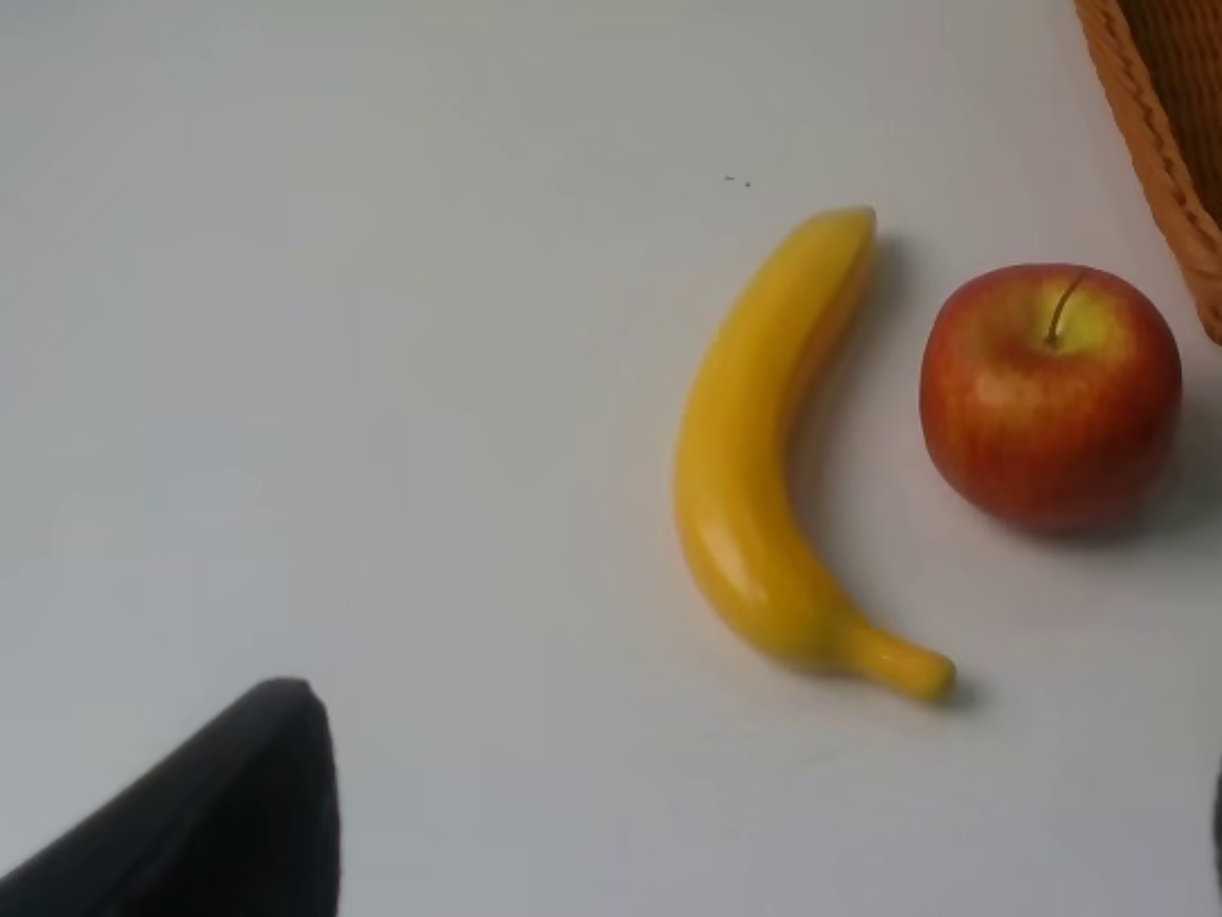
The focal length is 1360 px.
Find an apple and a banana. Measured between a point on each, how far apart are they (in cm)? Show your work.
Apple: at (1050, 394), depth ≈ 39.0 cm
Banana: at (764, 470), depth ≈ 42.4 cm
Gap in the image plane ≈ 8.4 cm
Depth gap = 42.4 − 39.0 = 3.4 cm
Straight-line distance = √(gap in the image plane² + depth gap²) = √(8.4² + 3.4²) = 9.1 cm
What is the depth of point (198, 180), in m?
0.54
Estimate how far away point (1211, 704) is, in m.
0.41
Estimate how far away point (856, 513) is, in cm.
44.7
